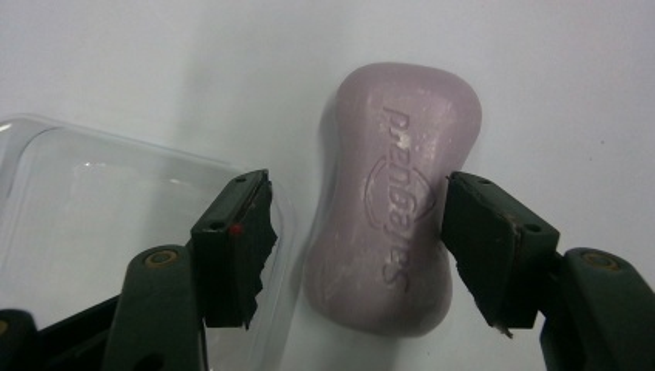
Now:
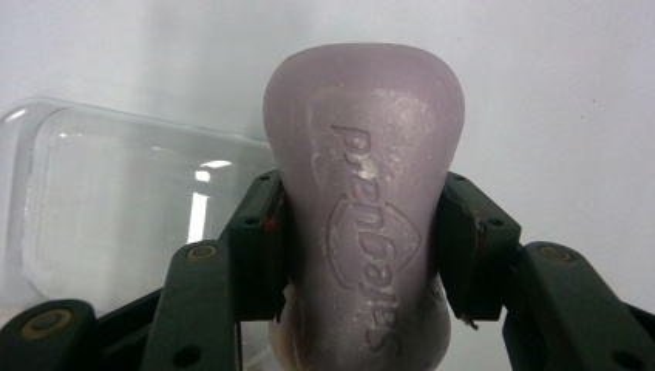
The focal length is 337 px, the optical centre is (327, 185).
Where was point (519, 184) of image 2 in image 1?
hidden
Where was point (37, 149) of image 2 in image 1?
[22, 167]
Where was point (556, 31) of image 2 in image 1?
[557, 69]
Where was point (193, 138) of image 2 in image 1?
[178, 163]
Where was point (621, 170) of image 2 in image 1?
[638, 218]
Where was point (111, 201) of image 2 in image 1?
[87, 224]
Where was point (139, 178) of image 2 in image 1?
[119, 201]
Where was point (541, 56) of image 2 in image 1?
[542, 93]
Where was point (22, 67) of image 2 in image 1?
[21, 87]
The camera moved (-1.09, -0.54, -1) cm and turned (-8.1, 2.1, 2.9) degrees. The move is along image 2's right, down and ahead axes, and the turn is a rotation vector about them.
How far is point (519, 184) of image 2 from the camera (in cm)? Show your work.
Same point in image 1: hidden, so can't triangulate
Estimated depth ≈ 14.6 cm
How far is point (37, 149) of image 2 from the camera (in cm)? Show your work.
Same point in image 1: (22, 167)
Lens distortion: small
Without the rotation = (22, 167) rotated by (8.1, -2.1, -2.9) degrees = (-8, 134)
Parallax in x = -8 - 37 = -45 px
Pixels from centre = -8 - 327 = -335 px
Depth = (focal length · move right - pixels from centre · move ahead) / parallax = (337 · (-1.09) - (-335) · (-1)) / (-45) = (-367.33 - 335) / (-45) = -702.33 / (-45) = 15.6 cm
